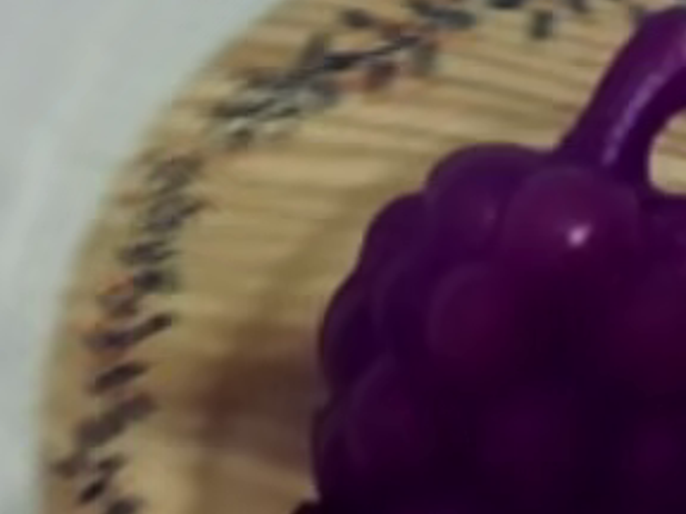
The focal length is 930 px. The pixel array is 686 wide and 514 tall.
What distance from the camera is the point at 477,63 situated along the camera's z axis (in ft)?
0.752

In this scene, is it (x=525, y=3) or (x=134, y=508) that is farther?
(x=134, y=508)

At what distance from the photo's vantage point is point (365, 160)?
0.786ft

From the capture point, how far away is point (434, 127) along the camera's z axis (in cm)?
23.3

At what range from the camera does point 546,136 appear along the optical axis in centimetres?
22.3

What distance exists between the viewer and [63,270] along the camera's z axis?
279 millimetres

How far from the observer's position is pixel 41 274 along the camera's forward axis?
0.926ft

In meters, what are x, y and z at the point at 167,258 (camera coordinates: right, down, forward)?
(-0.050, 0.000, 0.260)

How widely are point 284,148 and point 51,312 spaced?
96 millimetres

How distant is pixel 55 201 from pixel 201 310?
0.065 m

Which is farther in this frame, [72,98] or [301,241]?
[72,98]

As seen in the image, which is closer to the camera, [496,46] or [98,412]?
[496,46]

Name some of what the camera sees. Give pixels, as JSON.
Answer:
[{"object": "stem", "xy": [653, 74]}]

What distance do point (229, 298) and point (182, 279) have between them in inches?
0.63

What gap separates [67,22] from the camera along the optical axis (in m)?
0.278

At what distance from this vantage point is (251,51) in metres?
0.250

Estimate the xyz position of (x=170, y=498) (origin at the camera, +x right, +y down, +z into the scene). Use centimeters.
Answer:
(-5.2, 7.0, 26.1)

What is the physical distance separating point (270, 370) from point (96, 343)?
58 millimetres
